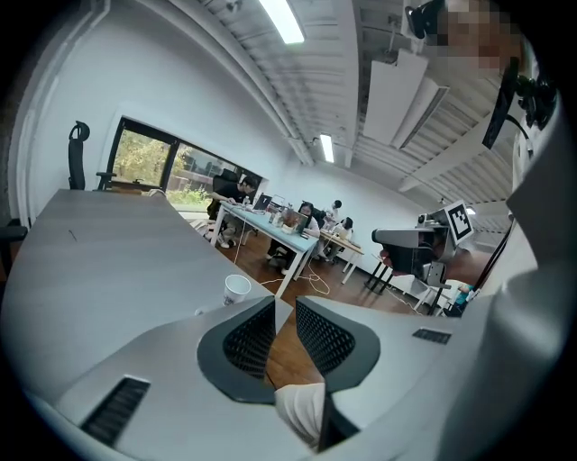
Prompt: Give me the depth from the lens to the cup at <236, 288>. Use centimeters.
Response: Depth: 38.4 cm.

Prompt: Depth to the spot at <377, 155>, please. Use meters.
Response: The spot at <377, 155> sits about 2.737 m away.

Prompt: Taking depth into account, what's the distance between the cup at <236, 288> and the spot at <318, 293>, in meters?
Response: It comes to 1.872 m.

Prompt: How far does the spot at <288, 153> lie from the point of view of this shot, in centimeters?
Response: Close to 404.0 cm.

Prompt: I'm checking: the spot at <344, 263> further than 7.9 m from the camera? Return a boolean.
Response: False

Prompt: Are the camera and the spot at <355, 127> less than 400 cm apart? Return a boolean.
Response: True

